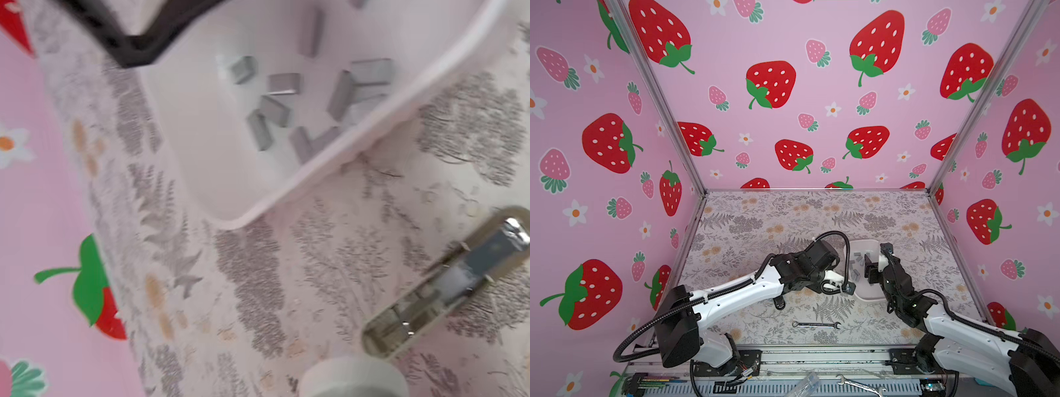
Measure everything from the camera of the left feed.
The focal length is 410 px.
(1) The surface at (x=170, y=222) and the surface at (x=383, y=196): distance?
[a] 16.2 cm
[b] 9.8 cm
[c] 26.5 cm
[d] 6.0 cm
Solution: c
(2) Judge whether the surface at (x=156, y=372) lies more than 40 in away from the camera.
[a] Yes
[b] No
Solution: b
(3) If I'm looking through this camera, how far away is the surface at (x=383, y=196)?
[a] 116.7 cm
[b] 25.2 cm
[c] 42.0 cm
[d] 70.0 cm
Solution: b
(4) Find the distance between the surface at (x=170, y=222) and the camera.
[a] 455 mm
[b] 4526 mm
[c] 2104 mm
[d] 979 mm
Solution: a
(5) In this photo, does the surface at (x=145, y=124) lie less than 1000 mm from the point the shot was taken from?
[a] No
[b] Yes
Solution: b
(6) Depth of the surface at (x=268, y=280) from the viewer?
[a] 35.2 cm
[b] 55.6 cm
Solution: a
